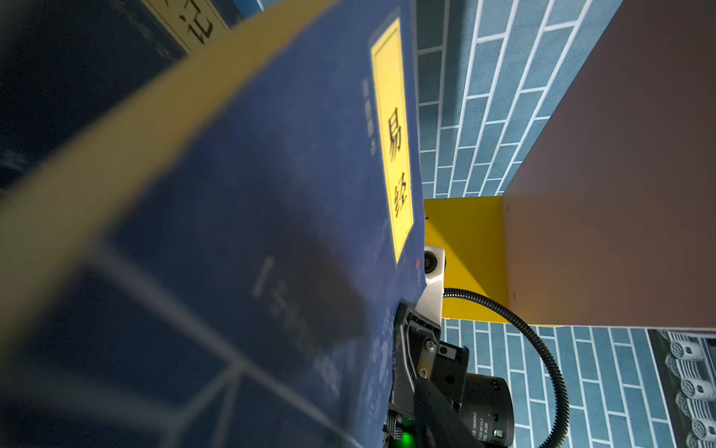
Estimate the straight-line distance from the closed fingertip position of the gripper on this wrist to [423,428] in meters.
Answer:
0.029

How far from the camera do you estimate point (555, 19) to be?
0.323 metres

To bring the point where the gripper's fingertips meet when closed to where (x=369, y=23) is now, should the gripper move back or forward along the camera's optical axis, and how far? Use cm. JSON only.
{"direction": "back", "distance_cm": 2.9}

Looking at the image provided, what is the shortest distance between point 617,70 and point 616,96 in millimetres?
18

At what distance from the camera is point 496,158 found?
1.854ft

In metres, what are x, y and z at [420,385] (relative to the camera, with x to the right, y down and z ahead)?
(0.025, 0.045, 0.086)

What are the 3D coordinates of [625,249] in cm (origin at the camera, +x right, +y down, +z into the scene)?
(18.5, 0.3, 16.7)

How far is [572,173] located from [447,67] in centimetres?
26.3

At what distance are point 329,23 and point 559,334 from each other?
916mm

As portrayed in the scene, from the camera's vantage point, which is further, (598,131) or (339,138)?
(598,131)

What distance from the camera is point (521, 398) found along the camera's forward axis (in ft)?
2.208

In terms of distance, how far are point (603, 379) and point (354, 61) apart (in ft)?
3.107

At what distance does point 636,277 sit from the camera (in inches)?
6.21

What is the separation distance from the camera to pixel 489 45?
359mm

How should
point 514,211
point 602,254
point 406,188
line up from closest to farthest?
1. point 406,188
2. point 602,254
3. point 514,211

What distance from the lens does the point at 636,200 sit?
0.159m

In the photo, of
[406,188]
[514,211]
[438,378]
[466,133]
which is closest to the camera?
[406,188]

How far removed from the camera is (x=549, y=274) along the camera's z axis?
0.878 feet

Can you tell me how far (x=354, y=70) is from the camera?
0.062 meters

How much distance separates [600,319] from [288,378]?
240 millimetres

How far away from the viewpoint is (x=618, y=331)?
2.175 ft

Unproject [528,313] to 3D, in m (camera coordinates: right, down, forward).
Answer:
(0.228, 0.081, 0.317)

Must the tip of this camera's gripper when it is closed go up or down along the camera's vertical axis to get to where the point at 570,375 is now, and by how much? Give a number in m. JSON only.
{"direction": "down", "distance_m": 0.269}

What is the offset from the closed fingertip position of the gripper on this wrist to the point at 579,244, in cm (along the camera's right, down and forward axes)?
(20.1, -5.1, 12.3)

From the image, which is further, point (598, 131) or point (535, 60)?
point (535, 60)

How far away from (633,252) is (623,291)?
1.02 inches

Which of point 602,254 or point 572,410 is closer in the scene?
point 602,254
